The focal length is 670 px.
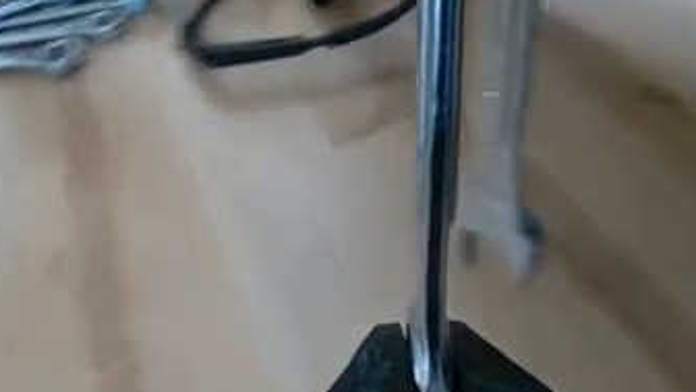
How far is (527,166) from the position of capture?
184 mm

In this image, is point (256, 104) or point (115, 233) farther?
point (256, 104)

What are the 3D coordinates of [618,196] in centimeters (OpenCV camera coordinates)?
(6.7, 0.0, 16.9)

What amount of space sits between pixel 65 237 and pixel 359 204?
98mm

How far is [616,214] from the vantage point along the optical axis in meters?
0.165

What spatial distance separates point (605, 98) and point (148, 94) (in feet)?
0.546

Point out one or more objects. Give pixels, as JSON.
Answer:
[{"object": "black cable", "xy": [264, 52]}, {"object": "silver wrench", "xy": [504, 104]}]

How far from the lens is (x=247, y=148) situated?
0.223 metres

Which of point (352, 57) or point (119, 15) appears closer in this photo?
point (352, 57)

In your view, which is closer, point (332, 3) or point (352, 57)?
point (352, 57)

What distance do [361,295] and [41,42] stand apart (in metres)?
0.233

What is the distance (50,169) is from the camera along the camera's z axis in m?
0.247

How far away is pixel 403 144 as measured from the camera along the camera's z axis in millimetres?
204

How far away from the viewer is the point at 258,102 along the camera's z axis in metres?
0.241

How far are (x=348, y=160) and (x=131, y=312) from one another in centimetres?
7.6

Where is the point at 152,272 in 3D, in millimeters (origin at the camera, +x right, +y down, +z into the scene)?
(-56, 22, 194)

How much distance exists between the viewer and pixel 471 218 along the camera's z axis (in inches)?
6.92

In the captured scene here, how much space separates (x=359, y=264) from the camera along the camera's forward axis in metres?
0.175
